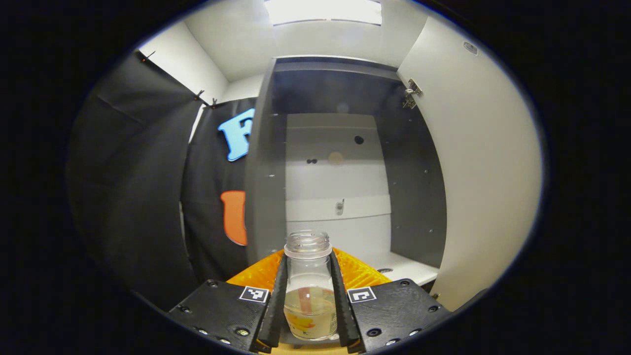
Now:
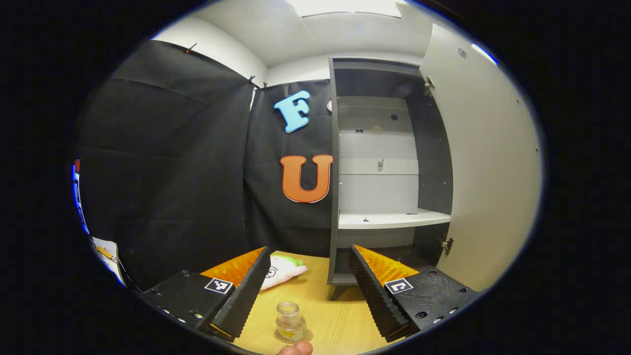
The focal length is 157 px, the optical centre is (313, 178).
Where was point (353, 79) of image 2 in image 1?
[306, 88]
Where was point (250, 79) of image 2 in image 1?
[199, 94]
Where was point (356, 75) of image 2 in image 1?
[310, 82]
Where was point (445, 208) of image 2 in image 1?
[431, 261]
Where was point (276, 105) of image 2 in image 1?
[220, 127]
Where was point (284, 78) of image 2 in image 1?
[239, 94]
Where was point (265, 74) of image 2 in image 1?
[222, 89]
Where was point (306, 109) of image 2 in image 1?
[251, 132]
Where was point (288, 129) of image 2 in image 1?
[231, 157]
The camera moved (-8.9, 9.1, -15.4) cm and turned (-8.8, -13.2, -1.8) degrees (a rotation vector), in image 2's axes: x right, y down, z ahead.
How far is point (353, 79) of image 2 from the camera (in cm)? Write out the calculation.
Same point in image 1: (306, 88)
Lens distortion: too large to triangulate
Depth: about 47.5 cm
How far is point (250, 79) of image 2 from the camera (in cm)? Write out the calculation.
Same point in image 1: (199, 94)
Lens distortion: too large to triangulate
Depth: about 88.9 cm
